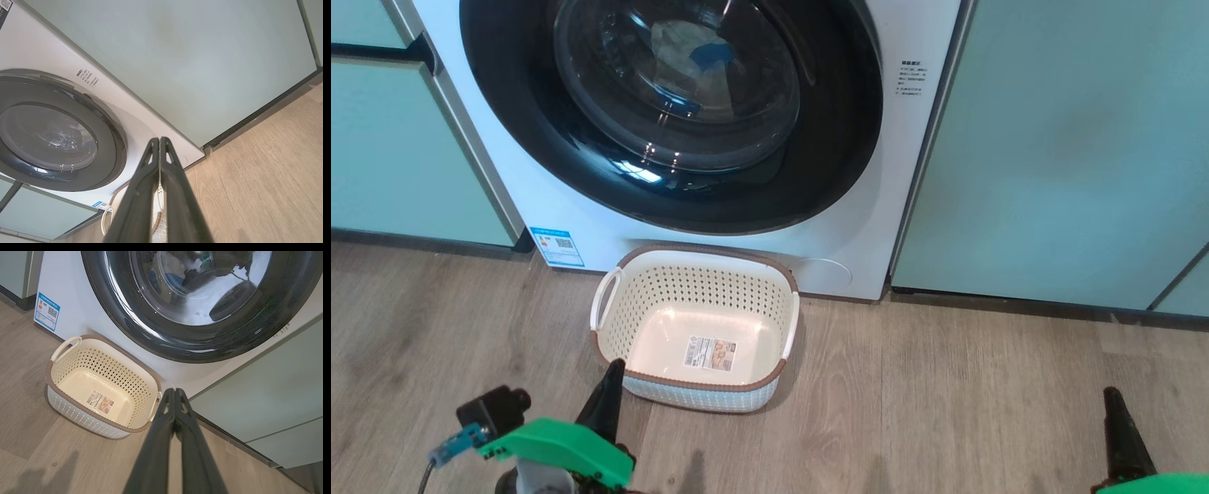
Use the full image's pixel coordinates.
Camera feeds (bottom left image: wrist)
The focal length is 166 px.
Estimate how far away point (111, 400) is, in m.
0.565
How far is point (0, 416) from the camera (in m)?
0.372
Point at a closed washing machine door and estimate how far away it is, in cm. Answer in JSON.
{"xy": [135, 334], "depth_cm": 44.3}
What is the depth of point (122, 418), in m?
0.551
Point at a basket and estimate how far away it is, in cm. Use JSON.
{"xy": [75, 415], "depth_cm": 40.9}
